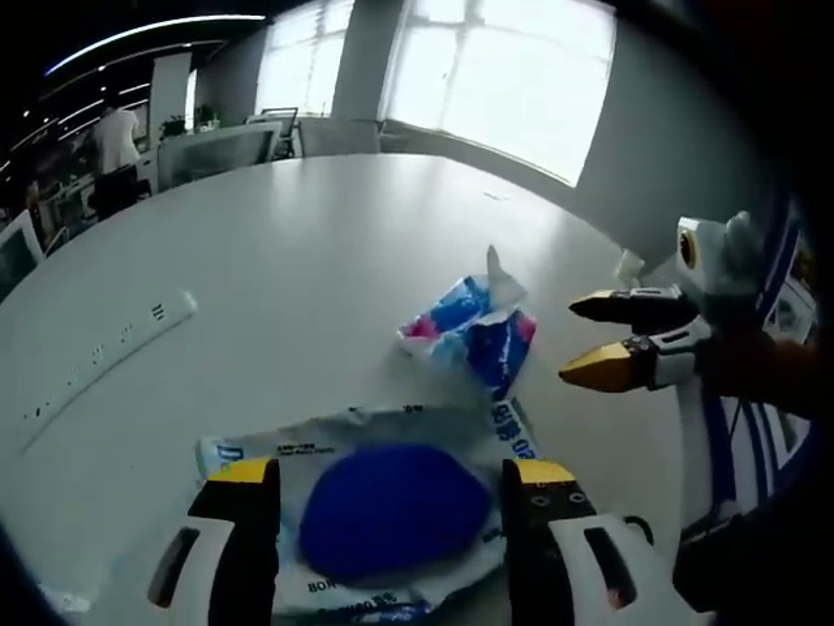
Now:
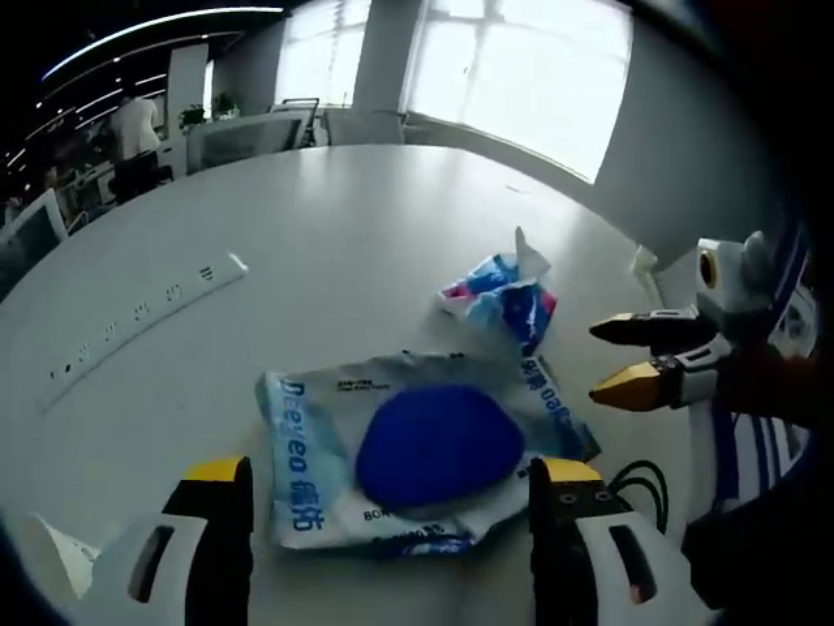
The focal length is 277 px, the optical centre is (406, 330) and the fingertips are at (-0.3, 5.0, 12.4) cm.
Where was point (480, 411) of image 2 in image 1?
[439, 471]
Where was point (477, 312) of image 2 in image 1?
[440, 352]
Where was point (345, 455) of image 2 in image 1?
[288, 525]
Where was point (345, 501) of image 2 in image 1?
[288, 573]
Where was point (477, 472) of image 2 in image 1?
[433, 541]
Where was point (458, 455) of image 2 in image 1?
[410, 524]
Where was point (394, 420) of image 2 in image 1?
[340, 486]
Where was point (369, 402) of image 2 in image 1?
[312, 467]
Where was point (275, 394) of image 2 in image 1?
[211, 461]
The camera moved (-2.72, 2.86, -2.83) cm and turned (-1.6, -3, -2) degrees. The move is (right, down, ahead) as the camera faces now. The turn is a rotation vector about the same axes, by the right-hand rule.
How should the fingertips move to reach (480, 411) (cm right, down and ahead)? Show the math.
Same point in image 1: (439, 471)
Lens distortion: too large to triangulate
Estimated depth ≈ 18.5 cm
Right of the camera ≈ 5.2 cm
Down from the camera ≈ 5.7 cm
Offset = (right, down, depth) - fingertips = (5.2, 5.7, 18.5) - (-0.3, 5.0, 12.4) = (5.5, 0.7, 6.1) cm
Between the fingers? no
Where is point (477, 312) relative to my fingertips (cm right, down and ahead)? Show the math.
Same point in image 1: (440, 352)
Lens distortion: small
Corrected for the turn = (440, 352) rotated by (1.6, 3, 2) degrees = (454, 346)
Parallax in y = 346 - 312 = 34 px
Pixels from centre = 346 - 330 = 16 px
Depth = (focal length × move down - pixels from centre × move ahead) / parallax = (277 × 2.86 - 16 × (-2.83)) / 34 = (792.22 - (-45.28)) / 34 = 837.5 / 34 = 24.6 cm
Right of the camera = (x - centre x) × depth / focal length = (477 - 406) × 24.6 / 277 = 6.3 cm
Down from the camera = (y - centre y) × depth / focal length = (312 - 330) × 24.6 / 277 = -1.6 cm
Offset = (right, down, depth) - fingertips = (6.3, -1.6, 24.6) - (-0.3, 5.0, 12.4) = (6.6, -6.6, 12.2) cm
Between the fingers? no
